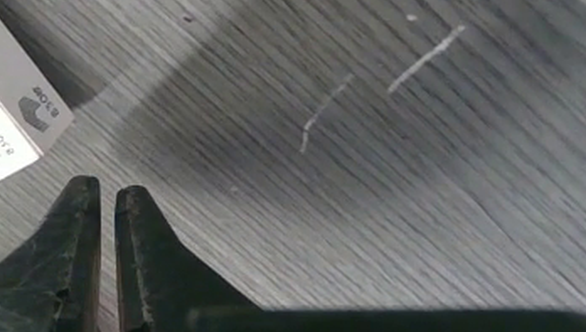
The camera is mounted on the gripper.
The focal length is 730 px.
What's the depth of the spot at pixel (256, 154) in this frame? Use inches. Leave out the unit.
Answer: 5.7
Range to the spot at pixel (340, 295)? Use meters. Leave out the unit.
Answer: 0.166
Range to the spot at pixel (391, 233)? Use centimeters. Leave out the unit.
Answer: 15.0
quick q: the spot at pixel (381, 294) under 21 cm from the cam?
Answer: yes
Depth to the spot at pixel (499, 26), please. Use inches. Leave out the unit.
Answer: 4.6
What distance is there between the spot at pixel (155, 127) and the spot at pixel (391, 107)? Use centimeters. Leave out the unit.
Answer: 4.6
